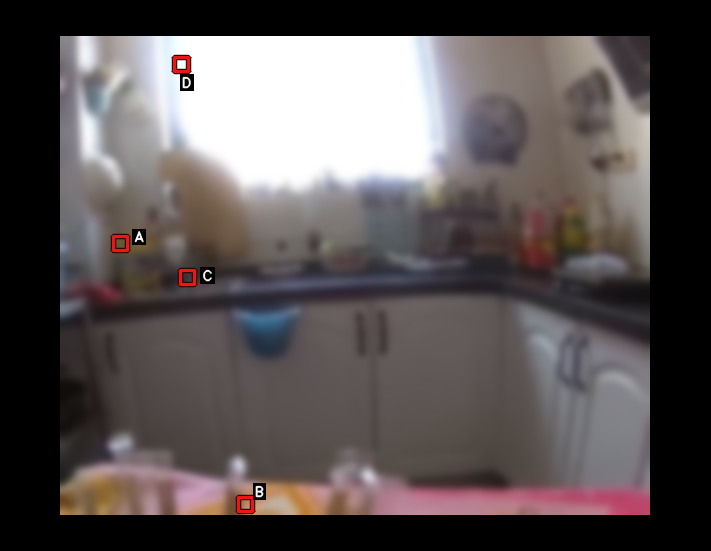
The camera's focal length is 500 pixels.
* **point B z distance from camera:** 0.54 metres.
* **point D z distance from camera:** 1.99 metres.
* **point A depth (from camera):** 1.83 metres.
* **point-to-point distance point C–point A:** 0.38 metres.
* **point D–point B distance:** 2.01 metres.
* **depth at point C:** 1.71 metres.
